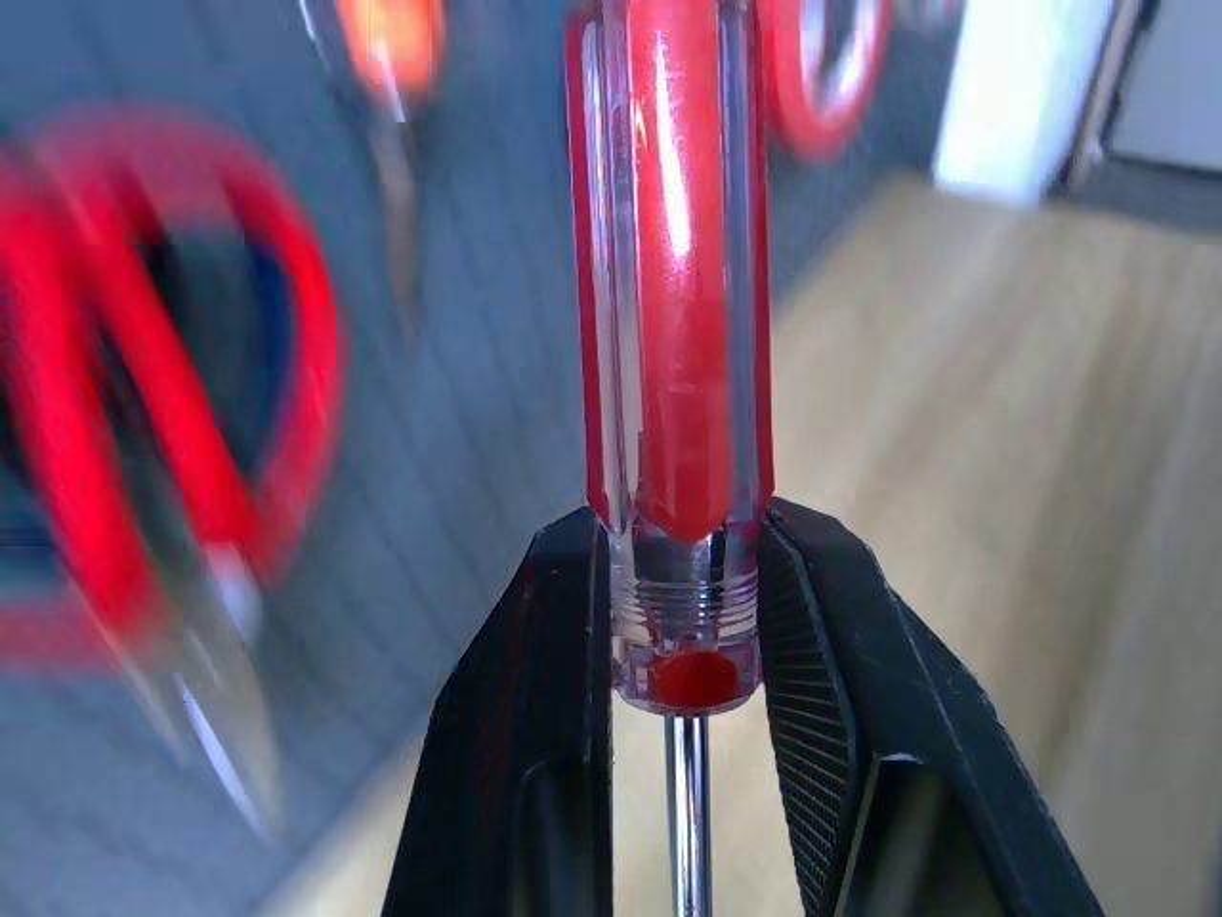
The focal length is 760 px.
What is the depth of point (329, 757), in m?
0.327
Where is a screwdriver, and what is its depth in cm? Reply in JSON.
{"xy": [663, 75], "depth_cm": 8.5}
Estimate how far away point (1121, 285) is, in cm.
50.2
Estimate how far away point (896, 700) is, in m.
0.062
